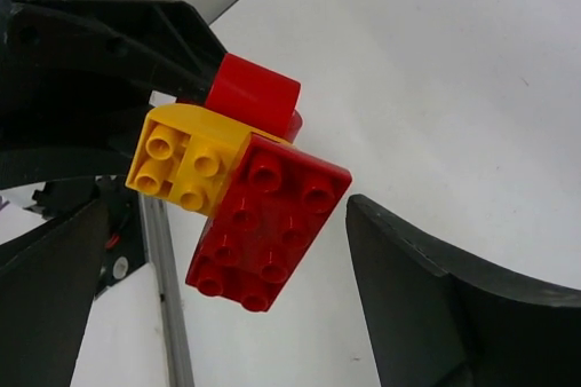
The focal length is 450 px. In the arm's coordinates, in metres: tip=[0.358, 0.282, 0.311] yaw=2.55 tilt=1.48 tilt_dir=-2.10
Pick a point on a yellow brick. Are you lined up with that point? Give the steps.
Yellow brick: pixel (181, 162)
Spot straight below the gripper: (226, 206)
Error right in the image ≈ -0.004 m
Error up in the image ≈ 0.010 m
Image right, in the arm's axes = (cos(yaw), sin(yaw)) = (cos(2.55), sin(2.55)) = (-0.830, 0.558)
Image up, in the arm's axes = (-sin(yaw), cos(yaw)) = (-0.558, -0.830)
Move = error right · image right + error up · image up = -0.004 · (-0.830, 0.558) + 0.010 · (-0.558, -0.830) = (-0.002, -0.011) m
New position = tip + move = (0.358, 0.282) + (-0.002, -0.011) = (0.356, 0.271) m
Length of the move = √((-0.002)² + (-0.011)²) = 0.011 m
Lined up (within 0.02 m)? 0.011 < 0.02, so yes
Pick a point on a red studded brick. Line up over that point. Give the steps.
Red studded brick: pixel (269, 224)
Spot straight below the gripper: (226, 206)
Error right in the image ≈ 0.015 m
Error up in the image ≈ -0.009 m
Image right, in the arm's axes = (cos(yaw), sin(yaw)) = (cos(2.55), sin(2.55)) = (-0.830, 0.558)
Image up, in the arm's axes = (-sin(yaw), cos(yaw)) = (-0.558, -0.830)
Move = error right · image right + error up · image up = 0.015 · (-0.830, 0.558) + (-0.009) · (-0.558, -0.830) = (-0.007, 0.016) m
New position = tip + move = (0.358, 0.282) + (-0.007, 0.016) = (0.351, 0.298) m
Length of the move = √((-0.007)² + 0.016²) = 0.017 m
Already lined up (within 0.02 m)? 0.017 < 0.02, so yes
